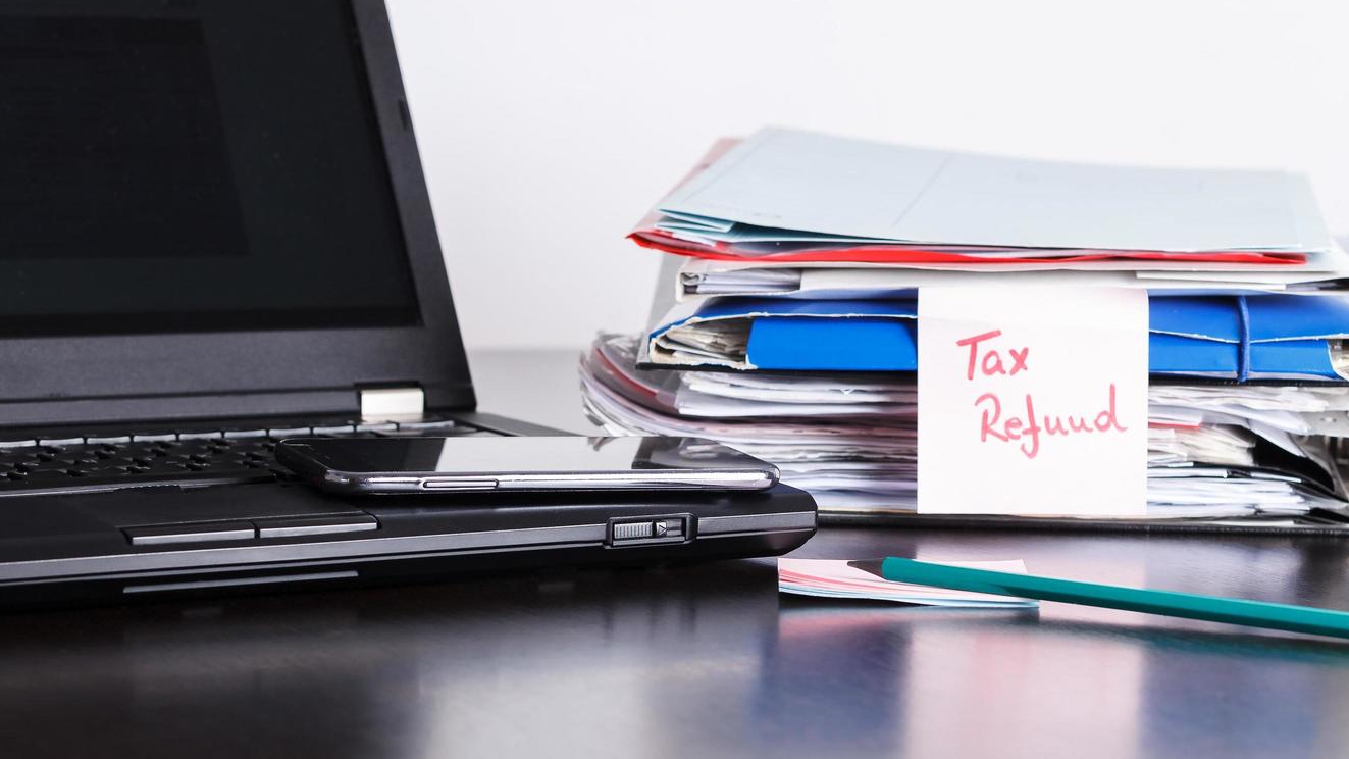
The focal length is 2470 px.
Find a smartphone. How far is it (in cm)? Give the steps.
Pixel: (522, 464)
Edges: (279, 459), (779, 473)
Apparent span = √((779 − 279)² + (473 − 459)²) = 500 px
Actual span ≈ 16.0 cm
Depth = focal length × actual span ÷ apparent span = 2470 × 16.0 ÷ 500 = 79.0 cm
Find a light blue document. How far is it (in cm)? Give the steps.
Pixel: (986, 203)
Edges: (678, 189), (1321, 221)
Apparent span = √((1321 − 678)² + (221 − 189)²) = 644 px
Actual span ≈ 25.4 cm
Depth = focal length × actual span ÷ apparent span = 2470 × 25.4 ÷ 644 = 97.4 cm
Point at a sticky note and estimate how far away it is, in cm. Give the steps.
Pixel: (1033, 399)
Edges: (974, 284), (1091, 513)
Apparent span = √((1091 − 974)² + (513 − 284)²) = 257 px
Actual span ≈ 9.4 cm
Depth = focal length × actual span ÷ apparent span = 2470 × 9.4 ÷ 257 = 90.3 cm
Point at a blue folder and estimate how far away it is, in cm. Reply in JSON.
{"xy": [1170, 341], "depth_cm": 90.0}
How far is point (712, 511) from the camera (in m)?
0.791
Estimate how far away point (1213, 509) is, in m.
0.908
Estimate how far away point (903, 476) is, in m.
0.919
